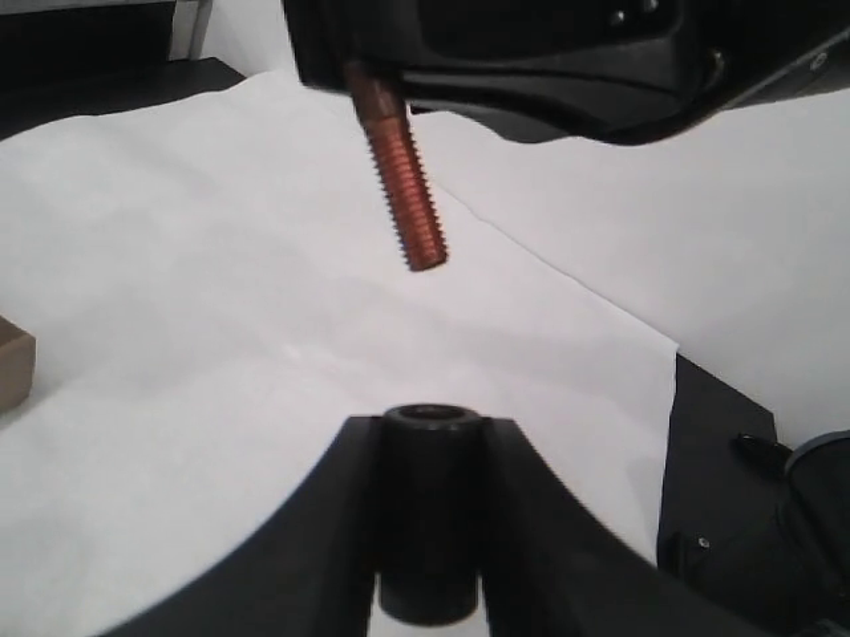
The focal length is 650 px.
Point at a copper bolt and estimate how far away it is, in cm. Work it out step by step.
Pixel: (379, 105)
Endpoints: (367, 67), (434, 267)
Size in the image = sqrt((434 - 367)**2 + (267 - 67)**2) = 211 px
True size ~ 3.7 cm
Depth = focal length * true size / size in the image = 650 * 3.7 / 211 = 11.4 cm
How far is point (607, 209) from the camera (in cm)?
68.5
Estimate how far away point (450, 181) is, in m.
0.744
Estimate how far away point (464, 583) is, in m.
0.105
